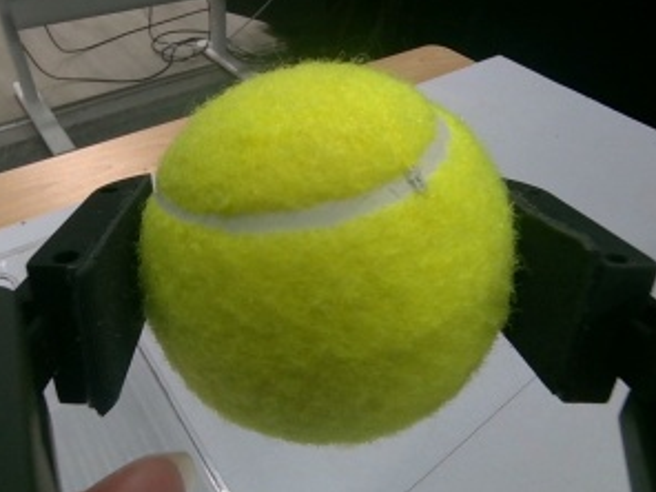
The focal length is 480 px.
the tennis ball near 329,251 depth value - 71 millimetres
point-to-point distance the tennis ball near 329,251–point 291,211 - 8 millimetres
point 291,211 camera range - 72 millimetres
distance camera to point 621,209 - 448 millimetres
